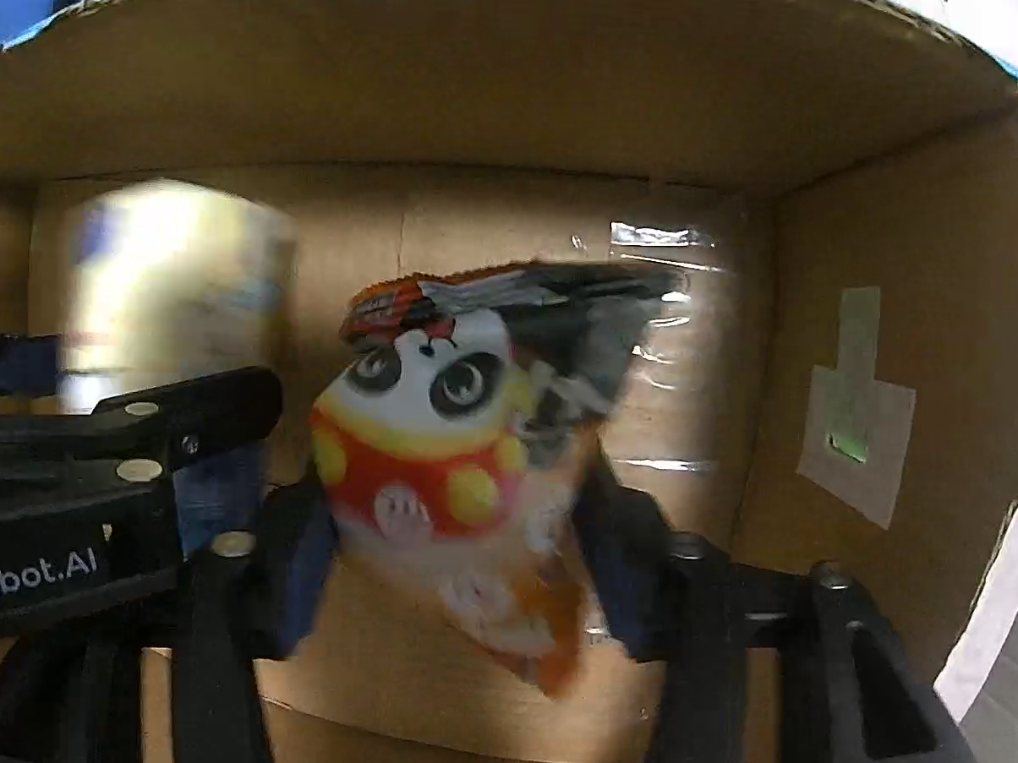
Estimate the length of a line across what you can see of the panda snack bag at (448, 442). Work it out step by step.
Physical span ≈ 5.3 cm
Opposite edges: (312, 408), (582, 476)
Apparent span = √((582 - 312)² + (476 - 408)²) = 278 px
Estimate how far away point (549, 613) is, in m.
0.094
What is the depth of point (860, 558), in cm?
7.6
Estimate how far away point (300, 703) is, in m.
0.172
